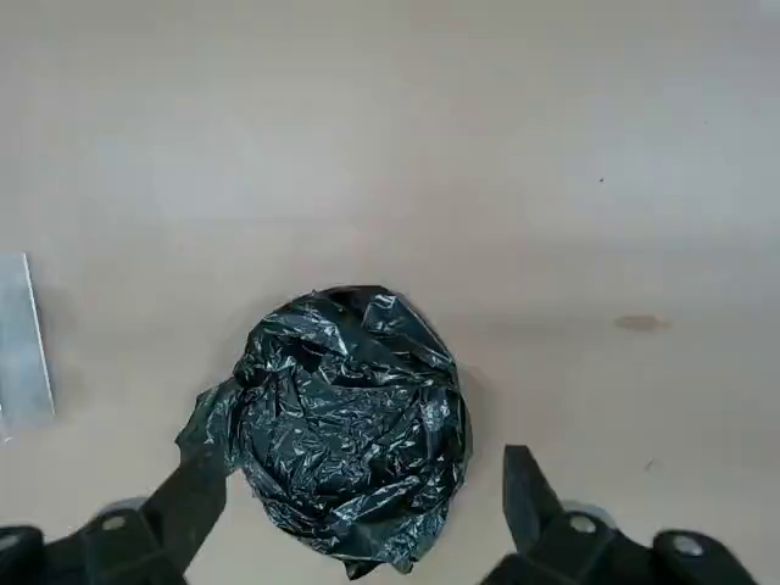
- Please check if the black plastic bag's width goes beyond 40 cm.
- no
